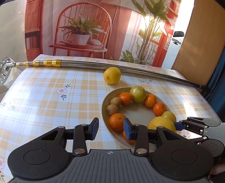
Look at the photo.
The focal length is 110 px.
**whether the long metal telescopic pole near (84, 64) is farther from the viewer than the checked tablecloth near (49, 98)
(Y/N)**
Y

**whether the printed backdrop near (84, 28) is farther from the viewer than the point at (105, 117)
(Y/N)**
Y

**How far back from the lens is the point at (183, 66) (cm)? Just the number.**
62.0

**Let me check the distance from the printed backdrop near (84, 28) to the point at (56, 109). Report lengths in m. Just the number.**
0.649

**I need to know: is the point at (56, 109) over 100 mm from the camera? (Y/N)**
Y

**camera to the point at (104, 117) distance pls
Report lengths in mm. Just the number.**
209

